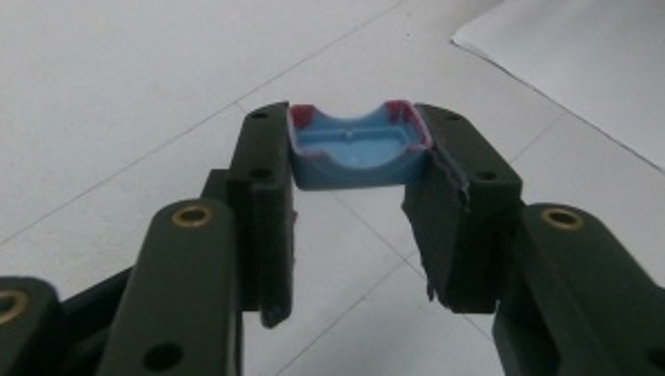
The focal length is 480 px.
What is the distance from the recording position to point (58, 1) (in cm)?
22.5

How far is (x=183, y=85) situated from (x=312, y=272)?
0.098 meters

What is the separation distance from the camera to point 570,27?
0.225 meters

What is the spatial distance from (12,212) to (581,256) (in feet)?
0.566

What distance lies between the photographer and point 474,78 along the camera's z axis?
205mm

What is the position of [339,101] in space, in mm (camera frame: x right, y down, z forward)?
(3, -35, 196)

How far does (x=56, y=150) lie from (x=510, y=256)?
166 millimetres

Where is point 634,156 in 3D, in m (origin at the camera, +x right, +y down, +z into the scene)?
(0.114, -0.012, 0.185)

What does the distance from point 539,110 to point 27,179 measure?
19.7 cm

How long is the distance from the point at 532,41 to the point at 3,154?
0.732 feet

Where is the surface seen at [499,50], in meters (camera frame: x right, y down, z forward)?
(0.073, -0.061, 0.215)

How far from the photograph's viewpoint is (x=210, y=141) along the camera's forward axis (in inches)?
7.17

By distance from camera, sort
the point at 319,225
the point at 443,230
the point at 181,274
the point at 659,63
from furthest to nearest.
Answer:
the point at 659,63 → the point at 319,225 → the point at 443,230 → the point at 181,274

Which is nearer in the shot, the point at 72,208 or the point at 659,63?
the point at 72,208

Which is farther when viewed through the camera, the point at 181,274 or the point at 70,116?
the point at 70,116

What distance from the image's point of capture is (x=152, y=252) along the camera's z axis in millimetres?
68

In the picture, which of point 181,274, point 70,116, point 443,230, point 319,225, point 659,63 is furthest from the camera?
point 659,63

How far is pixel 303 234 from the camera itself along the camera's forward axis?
162 millimetres

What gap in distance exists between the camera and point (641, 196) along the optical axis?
175 mm

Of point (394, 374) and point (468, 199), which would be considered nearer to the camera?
point (468, 199)

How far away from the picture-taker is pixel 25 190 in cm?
16.7

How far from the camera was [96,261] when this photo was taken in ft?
0.503

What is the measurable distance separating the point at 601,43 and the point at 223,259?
21.7 cm
